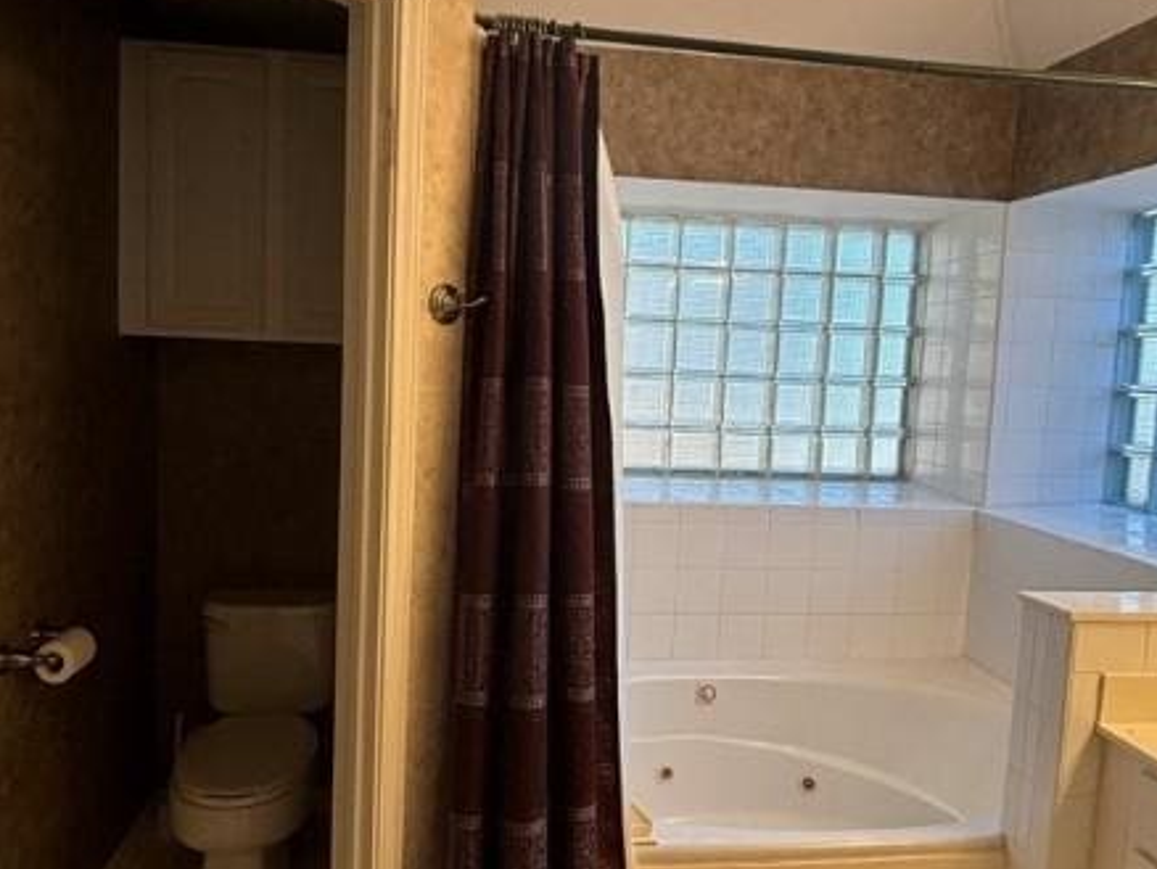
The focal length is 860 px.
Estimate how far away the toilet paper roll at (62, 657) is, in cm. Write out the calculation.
Endpoints: (35, 656), (96, 656)
Real span ≈ 11.7 cm
Span in pixels = 96 - 35 = 61 px
Distance = focal length × real span / span in pixels = 860 × 11.7 / 61 = 165.0 cm
